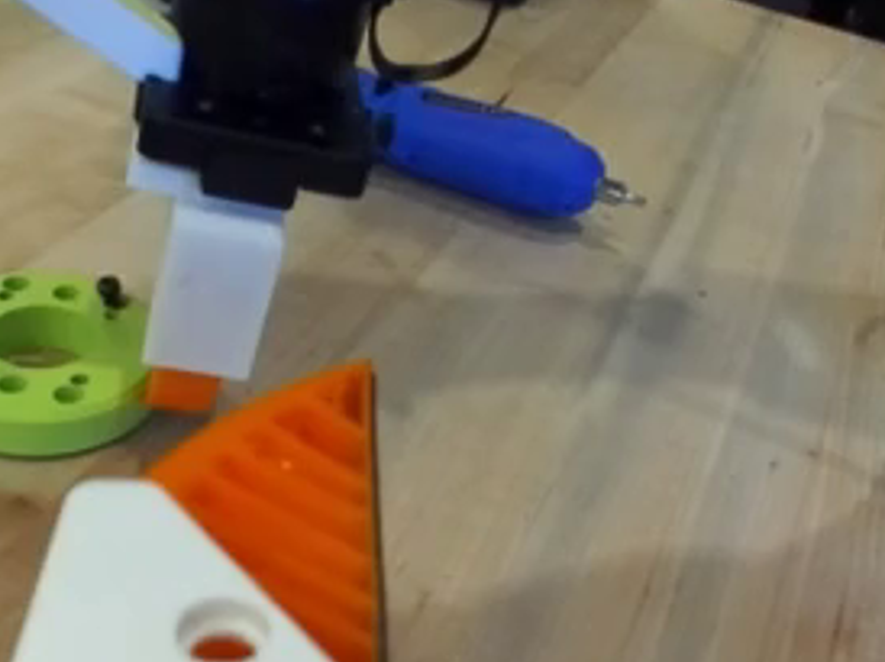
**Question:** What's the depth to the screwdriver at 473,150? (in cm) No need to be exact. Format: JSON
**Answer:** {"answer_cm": 57}

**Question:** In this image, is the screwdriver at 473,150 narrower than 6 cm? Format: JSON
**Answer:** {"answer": true}

